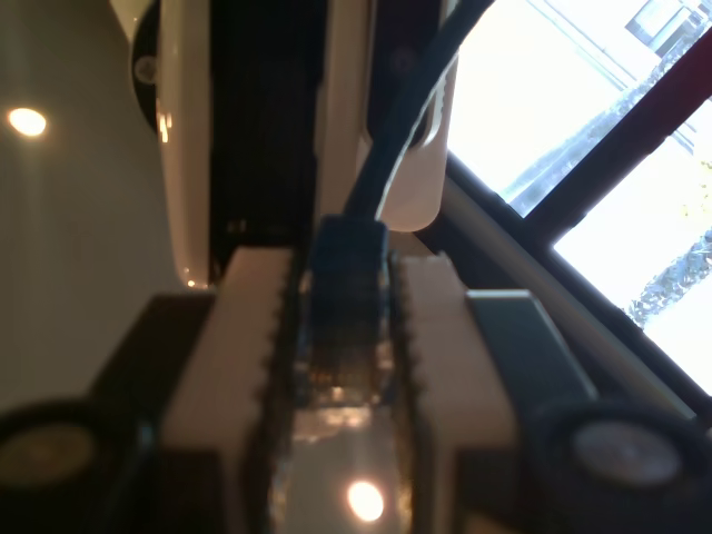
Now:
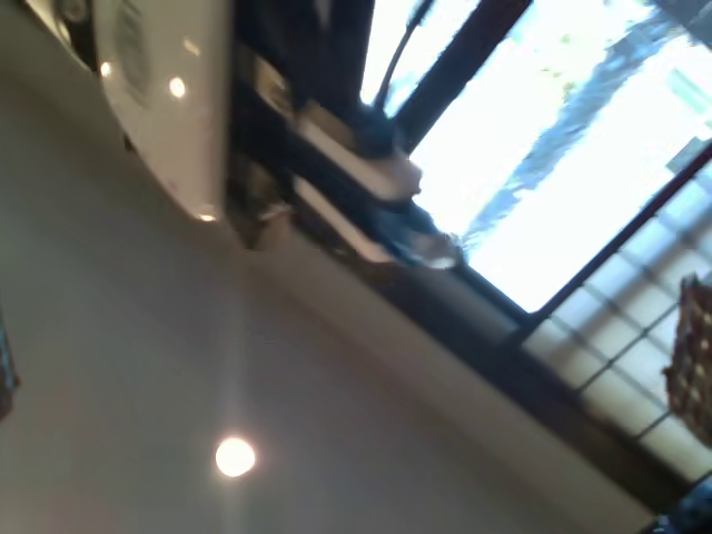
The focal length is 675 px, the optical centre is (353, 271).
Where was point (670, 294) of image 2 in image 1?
out of view
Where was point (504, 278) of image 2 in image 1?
[694, 361]
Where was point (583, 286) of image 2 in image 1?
out of view
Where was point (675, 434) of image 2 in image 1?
out of view
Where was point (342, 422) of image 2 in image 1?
hidden
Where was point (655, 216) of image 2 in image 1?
out of view
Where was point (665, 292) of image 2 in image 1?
out of view
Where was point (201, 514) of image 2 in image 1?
out of view
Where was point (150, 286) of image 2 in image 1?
hidden
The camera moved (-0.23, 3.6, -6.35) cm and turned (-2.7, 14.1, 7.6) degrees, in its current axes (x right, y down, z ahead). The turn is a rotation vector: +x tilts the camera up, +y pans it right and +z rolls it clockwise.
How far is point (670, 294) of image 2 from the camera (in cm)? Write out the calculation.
Same point in image 1: out of view, so can't triangulate
Estimated depth ≈ 212.0 cm
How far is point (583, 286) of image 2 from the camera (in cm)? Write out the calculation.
Same point in image 1: out of view, so can't triangulate
Estimated depth ≈ 217.6 cm
